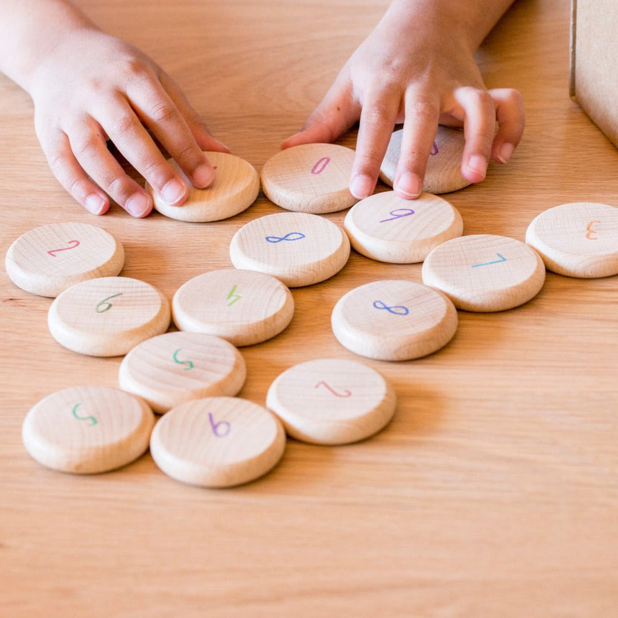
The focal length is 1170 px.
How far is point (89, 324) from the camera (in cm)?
48.2
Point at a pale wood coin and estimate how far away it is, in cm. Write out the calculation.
Location: (216, 441)
Edges: (150, 445), (285, 439)
Apparent size = √((285 − 150)² + (445 − 439)²) = 135 px
Real size ≈ 5.0 cm
Depth = focal length × real size ÷ apparent size = 1170 × 5.0 ÷ 135 = 43.3 cm
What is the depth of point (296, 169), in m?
0.577
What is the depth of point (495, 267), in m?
0.505
